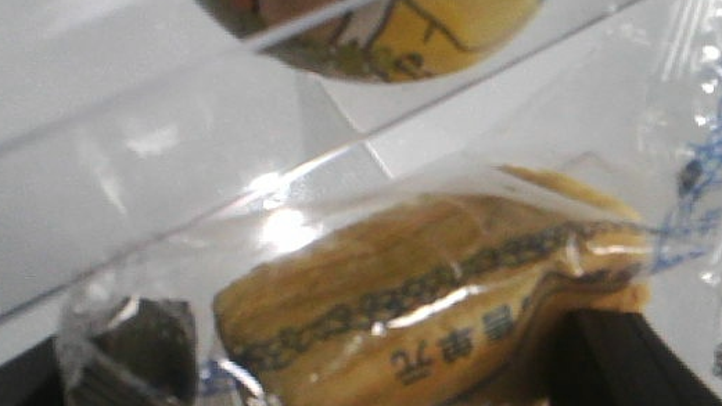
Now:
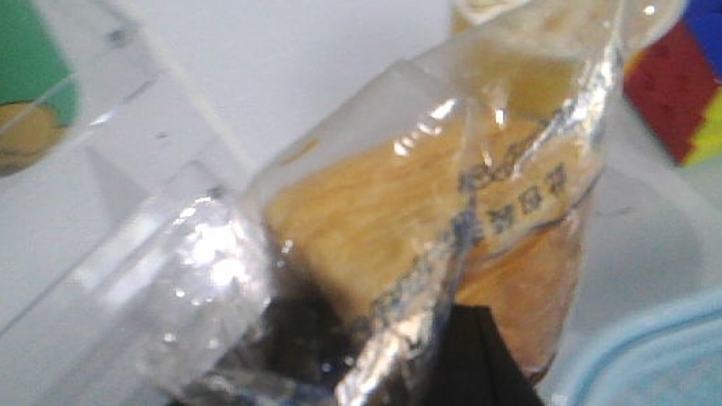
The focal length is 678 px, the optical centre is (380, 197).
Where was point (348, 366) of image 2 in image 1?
moved
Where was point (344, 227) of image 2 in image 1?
moved
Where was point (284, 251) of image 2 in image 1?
moved
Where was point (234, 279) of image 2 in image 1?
moved
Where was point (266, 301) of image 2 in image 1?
moved
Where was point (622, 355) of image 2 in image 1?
out of view
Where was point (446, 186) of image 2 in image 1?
moved
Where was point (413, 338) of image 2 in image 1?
moved
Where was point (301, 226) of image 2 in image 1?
moved
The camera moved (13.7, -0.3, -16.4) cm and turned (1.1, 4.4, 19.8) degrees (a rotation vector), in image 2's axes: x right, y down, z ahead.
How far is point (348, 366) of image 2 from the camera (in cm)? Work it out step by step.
Same point in image 1: it moved, so can't triangulate
Depth ~ 8.7 cm
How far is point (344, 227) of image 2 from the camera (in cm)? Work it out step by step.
Same point in image 1: it moved, so can't triangulate
Depth ~ 10.3 cm
